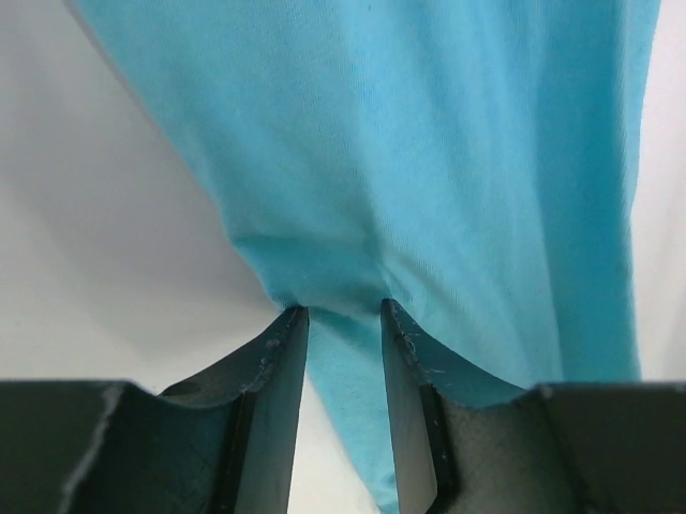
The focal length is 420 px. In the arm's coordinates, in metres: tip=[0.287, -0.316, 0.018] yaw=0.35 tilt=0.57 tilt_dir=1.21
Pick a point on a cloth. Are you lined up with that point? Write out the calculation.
Cloth: pixel (432, 155)
Spot straight below the gripper: (335, 304)
Offset right in the image ≈ 0.033 m
Offset up in the image ≈ 0.052 m
Image right, in the arm's axes = (cos(yaw), sin(yaw)) = (cos(0.35), sin(0.35)) = (0.939, 0.343)
Image up, in the arm's axes = (-sin(yaw), cos(yaw)) = (-0.343, 0.939)
Move = offset right · image right + offset up · image up = 0.033 · (0.939, 0.343) + 0.052 · (-0.343, 0.939) = (0.013, 0.060) m
Target = tip + move = (0.287, -0.316) + (0.013, 0.060) = (0.300, -0.256) m
Distance to move = √(0.013² + 0.060²) = 0.061 m
Lined up (within 0.02 m)? 0.061 ≥ 0.02, so no
